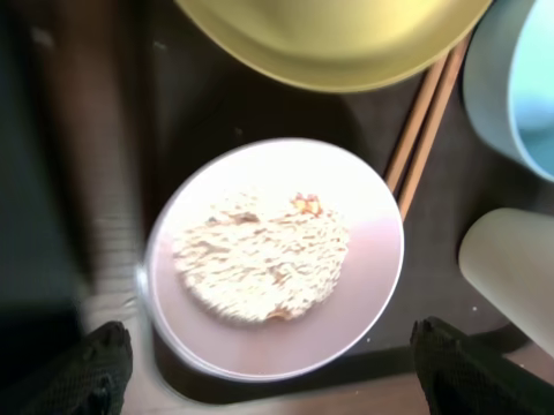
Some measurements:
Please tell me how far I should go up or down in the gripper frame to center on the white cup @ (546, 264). 3.6 centimetres down
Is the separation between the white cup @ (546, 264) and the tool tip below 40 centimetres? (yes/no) yes
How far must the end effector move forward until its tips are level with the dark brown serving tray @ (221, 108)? 11.9 centimetres
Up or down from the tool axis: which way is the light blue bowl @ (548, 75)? up
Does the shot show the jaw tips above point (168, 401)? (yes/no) yes
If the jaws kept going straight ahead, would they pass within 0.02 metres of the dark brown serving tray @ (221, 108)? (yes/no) no
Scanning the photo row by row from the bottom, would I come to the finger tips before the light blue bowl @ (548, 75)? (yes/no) yes
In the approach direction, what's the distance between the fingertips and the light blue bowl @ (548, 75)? 16.8 centimetres
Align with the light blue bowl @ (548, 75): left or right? right
